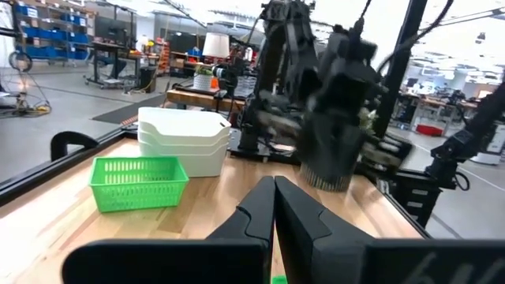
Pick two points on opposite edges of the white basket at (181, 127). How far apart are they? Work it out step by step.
True size ≈ 19.5 cm
Opposite edges: (138, 124), (229, 131)
Size in pixels = √((229 − 138)² + (131 − 124)²) = 91 px
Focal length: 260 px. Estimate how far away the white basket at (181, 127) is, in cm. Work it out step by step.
Distance = focal length × true size ÷ size in pixels = 260 × 19.5 ÷ 91 = 55.7 cm
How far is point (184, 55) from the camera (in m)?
4.704
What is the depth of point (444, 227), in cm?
229.7
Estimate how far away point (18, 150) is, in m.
2.320
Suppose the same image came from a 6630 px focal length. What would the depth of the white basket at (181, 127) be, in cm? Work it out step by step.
Distance = focal length × true size ÷ size in pixels = 6630 × 19.5 ÷ 91 = 1420.7 cm
